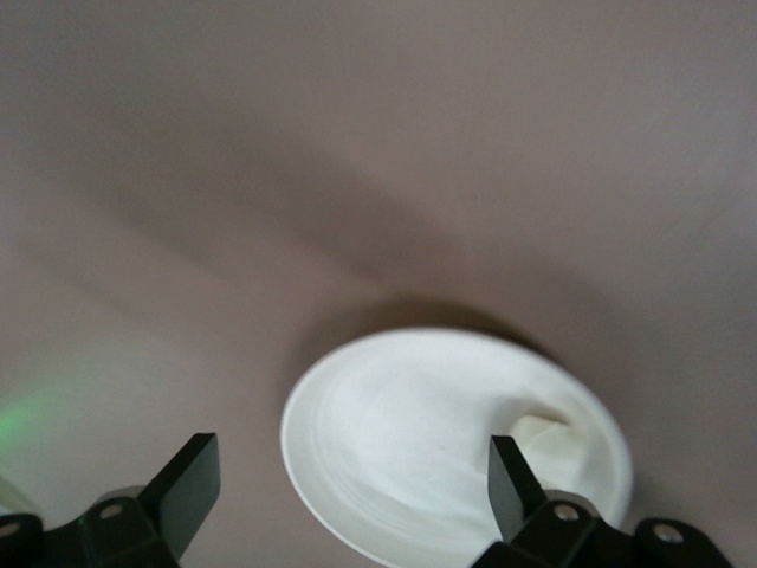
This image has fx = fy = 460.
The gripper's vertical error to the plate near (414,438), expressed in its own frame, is 4 cm down.
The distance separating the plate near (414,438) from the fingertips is 14 cm.
